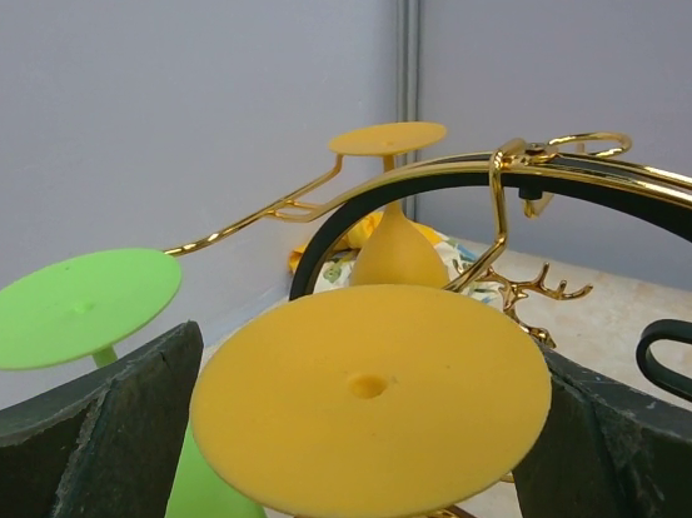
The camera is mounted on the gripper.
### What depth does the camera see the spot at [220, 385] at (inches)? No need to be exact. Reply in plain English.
Seen from the camera, the spot at [220, 385] lies at a depth of 4 in.

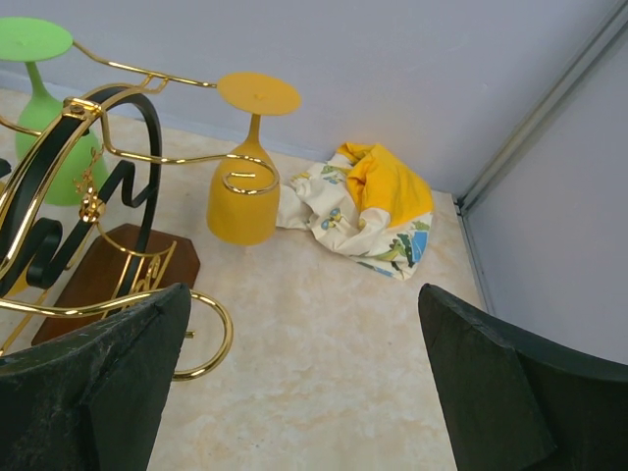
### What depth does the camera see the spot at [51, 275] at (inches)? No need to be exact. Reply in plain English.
Seen from the camera, the spot at [51, 275] lies at a depth of 10 in.

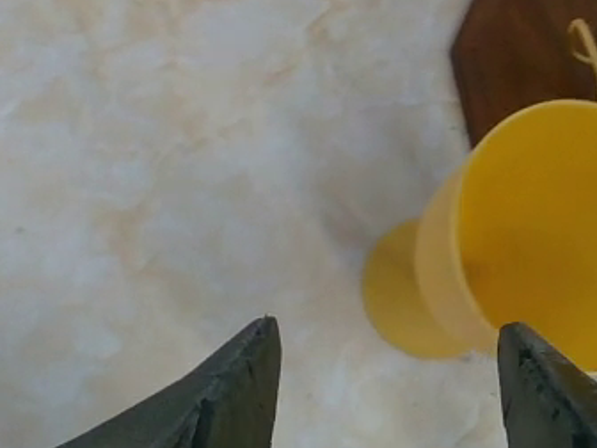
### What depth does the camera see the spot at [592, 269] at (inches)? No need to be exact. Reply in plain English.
Seen from the camera, the spot at [592, 269] lies at a depth of 10 in.

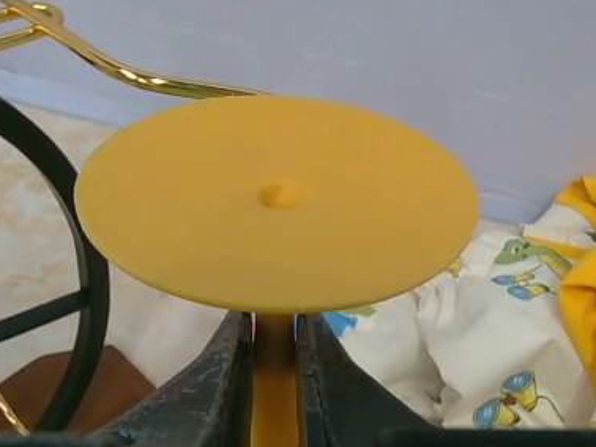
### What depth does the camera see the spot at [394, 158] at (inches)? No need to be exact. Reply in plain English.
Seen from the camera, the spot at [394, 158] lies at a depth of 5 in.

